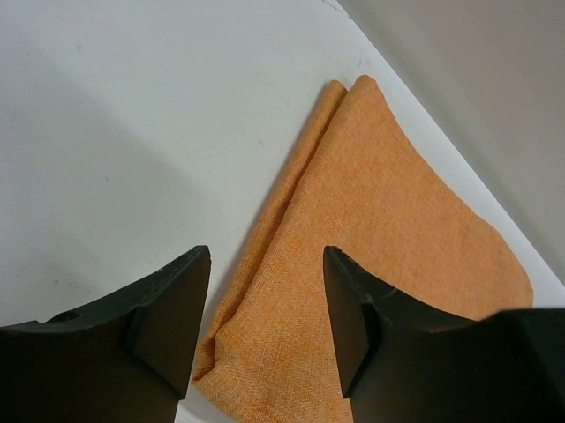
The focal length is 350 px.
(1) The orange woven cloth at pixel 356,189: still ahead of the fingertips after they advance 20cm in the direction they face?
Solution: no
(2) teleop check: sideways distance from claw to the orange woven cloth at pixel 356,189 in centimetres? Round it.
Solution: right: 8cm
